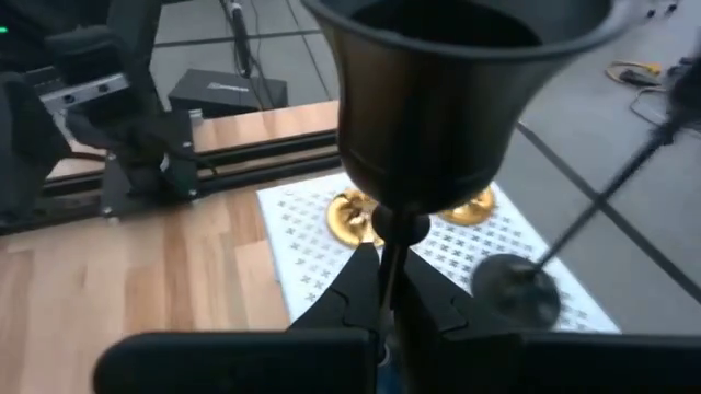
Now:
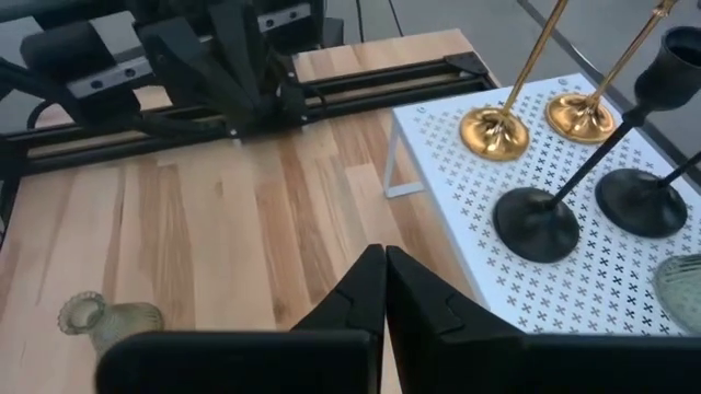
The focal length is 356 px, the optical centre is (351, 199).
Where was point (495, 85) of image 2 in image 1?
hidden
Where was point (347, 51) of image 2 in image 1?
[256, 119]
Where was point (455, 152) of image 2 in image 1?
[318, 241]
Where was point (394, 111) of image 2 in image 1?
[259, 193]
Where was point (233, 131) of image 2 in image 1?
[108, 209]
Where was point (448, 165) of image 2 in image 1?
[308, 258]
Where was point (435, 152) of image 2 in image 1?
[296, 242]
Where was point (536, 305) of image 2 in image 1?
out of view
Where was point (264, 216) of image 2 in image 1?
[130, 309]
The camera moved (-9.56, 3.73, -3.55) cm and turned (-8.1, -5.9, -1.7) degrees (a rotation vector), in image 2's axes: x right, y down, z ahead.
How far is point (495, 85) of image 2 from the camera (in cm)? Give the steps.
Same point in image 1: hidden, so can't triangulate
Depth by eye ≈ 59.6 cm
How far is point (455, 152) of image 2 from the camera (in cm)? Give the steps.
Same point in image 1: (318, 241)
Lens distortion: small
Without the rotation = (318, 241) rotated by (8.1, 5.9, 1.7) degrees = (354, 190)
Shift in x = 354 − 455 = -101 px
Pixels from centre = 354 − 351 = 3 px
Depth = (focal length × move right − pixels from centre × move ahead) ÷ shift = (356 × (-9.56) − 3 × (-3.55)) ÷ (-101) = (-3403.36 − (-10.65)) ÷ (-101) = -3392.71 ÷ (-101) = 33.6 cm
